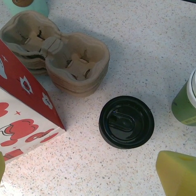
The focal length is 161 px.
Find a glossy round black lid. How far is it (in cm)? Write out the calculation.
Pixel: (126, 121)
Edges: (99, 122), (154, 122)
Span in the image = 154 − 99 = 55 px
Actual span ≈ 9.1 cm
Depth = focal length × actual span / span in the image = 161 × 9.1 / 55 = 26.6 cm
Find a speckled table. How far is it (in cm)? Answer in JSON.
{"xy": [150, 41], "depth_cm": 38.0}
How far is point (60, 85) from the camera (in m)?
0.302
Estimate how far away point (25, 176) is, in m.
0.314
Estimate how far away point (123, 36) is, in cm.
39.8
